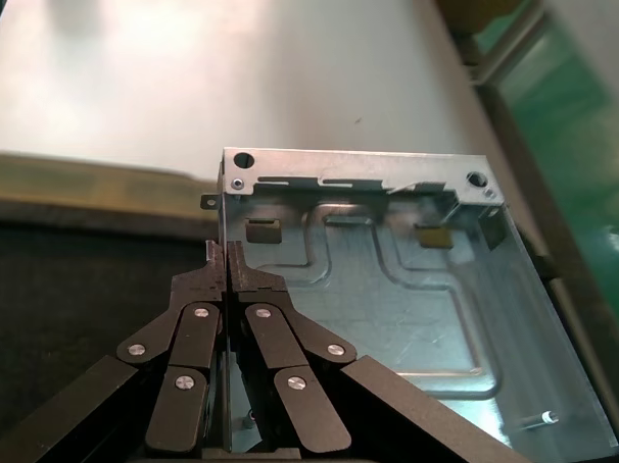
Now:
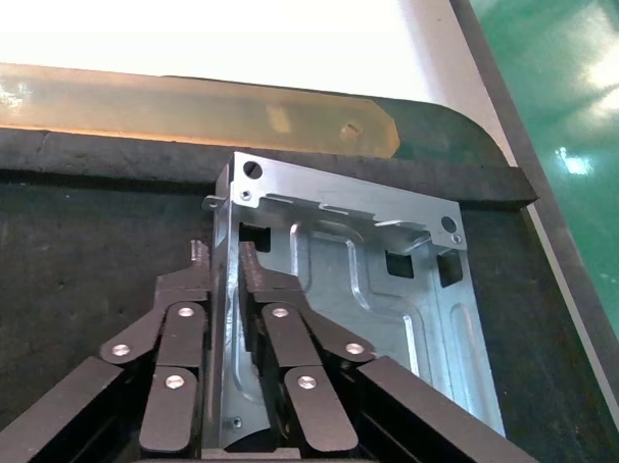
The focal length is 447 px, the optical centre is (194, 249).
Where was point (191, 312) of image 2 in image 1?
on the gripper
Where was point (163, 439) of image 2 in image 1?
on the gripper
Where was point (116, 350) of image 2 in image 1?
on the gripper
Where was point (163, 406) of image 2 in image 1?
on the gripper
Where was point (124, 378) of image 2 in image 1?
on the gripper
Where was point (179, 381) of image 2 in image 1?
on the gripper
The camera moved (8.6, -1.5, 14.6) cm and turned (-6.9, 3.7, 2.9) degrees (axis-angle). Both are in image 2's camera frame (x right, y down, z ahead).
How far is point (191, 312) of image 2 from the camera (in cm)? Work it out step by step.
Same point in image 1: it moves with the camera, so can't triangulate
Depth by eye ≈ 11.2 cm
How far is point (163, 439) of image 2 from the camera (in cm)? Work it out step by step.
Same point in image 1: it moves with the camera, so can't triangulate
Depth by eye ≈ 7.3 cm
